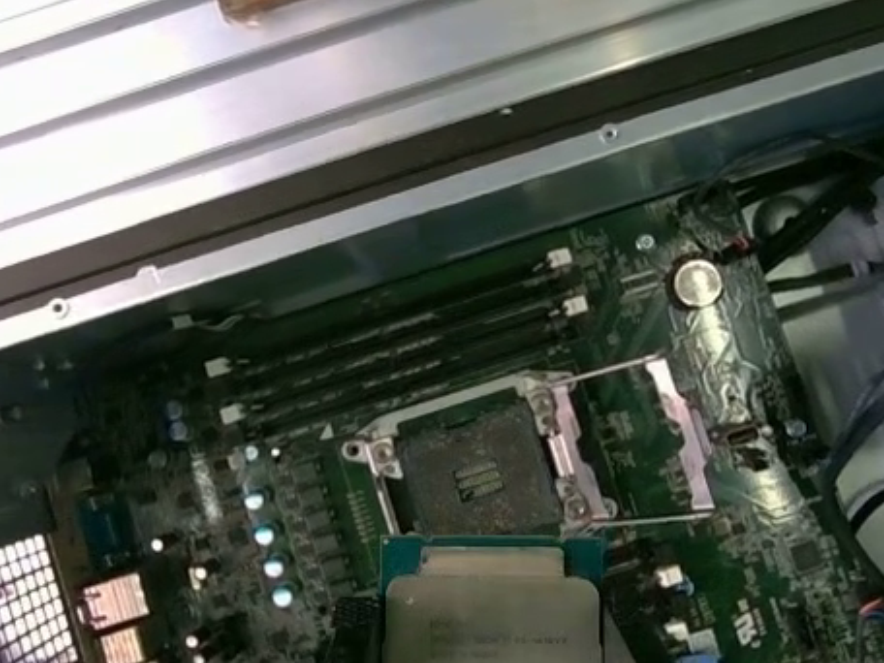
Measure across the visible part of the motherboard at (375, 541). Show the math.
Actual size: about 30.0 cm
Opposite edges: (90, 609), (813, 438)
Apparent size = sqrt((813 - 90)^2 + (609 - 438)^2) = 743 px
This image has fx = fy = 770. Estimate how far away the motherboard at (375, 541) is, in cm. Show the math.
Depth = focal length * actual size / apparent size = 770 * 30.0 / 743 = 31.1 cm
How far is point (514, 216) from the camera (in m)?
0.279
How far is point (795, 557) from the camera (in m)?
0.320
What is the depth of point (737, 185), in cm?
34.5
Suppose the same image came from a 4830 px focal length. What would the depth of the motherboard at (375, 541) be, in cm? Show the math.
Depth = focal length * actual size / apparent size = 4830 * 30.0 / 743 = 195.0 cm
